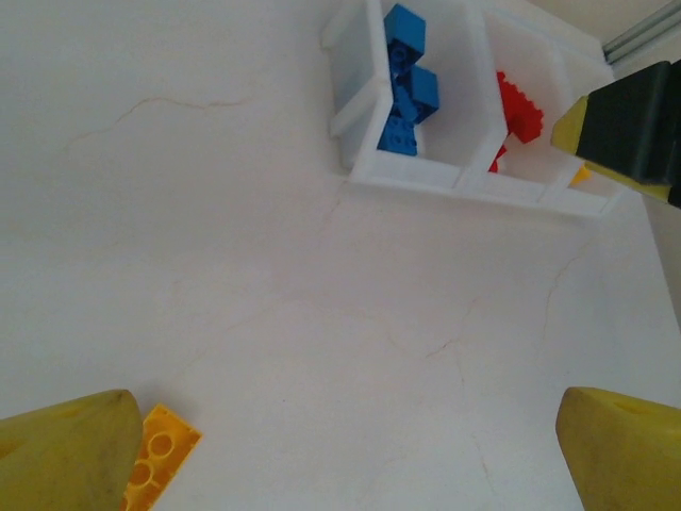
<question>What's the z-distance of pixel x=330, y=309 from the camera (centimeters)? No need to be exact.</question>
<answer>That's 32 centimeters.</answer>
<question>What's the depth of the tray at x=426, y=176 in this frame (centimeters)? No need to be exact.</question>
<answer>Its depth is about 35 centimeters.</answer>
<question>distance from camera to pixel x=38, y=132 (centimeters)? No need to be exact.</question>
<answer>That's 25 centimeters.</answer>
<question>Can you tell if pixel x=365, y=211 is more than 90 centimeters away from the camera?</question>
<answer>No</answer>
